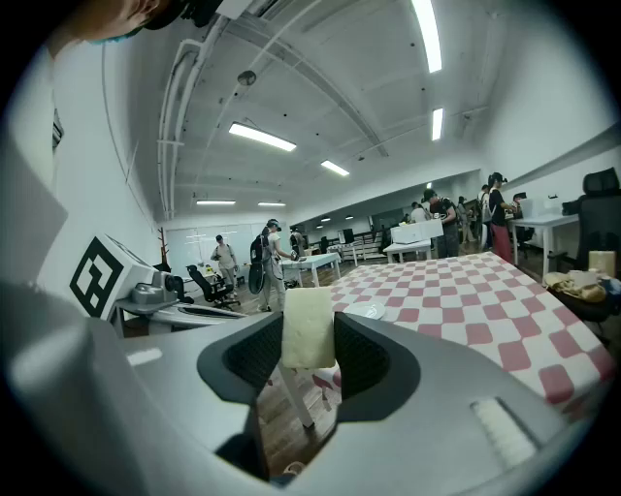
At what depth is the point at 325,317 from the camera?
97mm

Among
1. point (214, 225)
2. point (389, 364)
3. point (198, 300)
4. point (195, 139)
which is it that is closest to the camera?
point (389, 364)

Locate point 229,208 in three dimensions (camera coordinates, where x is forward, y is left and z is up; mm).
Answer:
(5437, 3254, 1395)

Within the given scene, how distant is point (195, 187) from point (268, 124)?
311.3cm

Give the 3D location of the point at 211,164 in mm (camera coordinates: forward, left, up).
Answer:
(3203, 2633, 2108)

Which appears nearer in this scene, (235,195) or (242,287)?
(242,287)

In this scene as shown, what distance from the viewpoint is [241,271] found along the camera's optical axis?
5.271m

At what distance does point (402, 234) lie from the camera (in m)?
1.833

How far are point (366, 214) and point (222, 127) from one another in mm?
5298

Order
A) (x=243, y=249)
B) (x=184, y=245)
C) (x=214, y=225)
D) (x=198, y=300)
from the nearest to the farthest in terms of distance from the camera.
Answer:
(x=198, y=300) < (x=184, y=245) < (x=214, y=225) < (x=243, y=249)

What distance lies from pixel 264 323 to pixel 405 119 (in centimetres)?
438.5

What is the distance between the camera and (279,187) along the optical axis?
601.0 centimetres

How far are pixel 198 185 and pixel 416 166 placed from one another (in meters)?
6.698

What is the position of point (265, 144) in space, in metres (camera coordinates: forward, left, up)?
(3.128, 1.091, 2.414)

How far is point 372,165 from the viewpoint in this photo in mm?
4287

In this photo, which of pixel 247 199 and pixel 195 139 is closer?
pixel 195 139

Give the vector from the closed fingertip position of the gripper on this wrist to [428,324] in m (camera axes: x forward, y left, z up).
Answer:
(0.208, -0.338, -0.174)

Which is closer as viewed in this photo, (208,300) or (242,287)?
(208,300)

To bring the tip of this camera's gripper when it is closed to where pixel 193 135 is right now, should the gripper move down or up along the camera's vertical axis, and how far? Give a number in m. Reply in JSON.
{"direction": "up", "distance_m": 2.161}

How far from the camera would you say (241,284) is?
16.937 feet

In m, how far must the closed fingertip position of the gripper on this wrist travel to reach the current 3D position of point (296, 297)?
0.014

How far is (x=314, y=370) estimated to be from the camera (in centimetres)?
30.3

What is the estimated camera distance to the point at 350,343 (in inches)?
3.02

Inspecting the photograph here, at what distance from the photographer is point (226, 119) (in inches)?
80.06

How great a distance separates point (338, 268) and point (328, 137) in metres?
3.207

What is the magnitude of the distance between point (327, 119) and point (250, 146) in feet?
6.223

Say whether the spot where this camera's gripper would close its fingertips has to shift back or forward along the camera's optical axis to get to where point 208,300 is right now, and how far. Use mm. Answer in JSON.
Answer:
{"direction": "forward", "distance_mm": 2452}
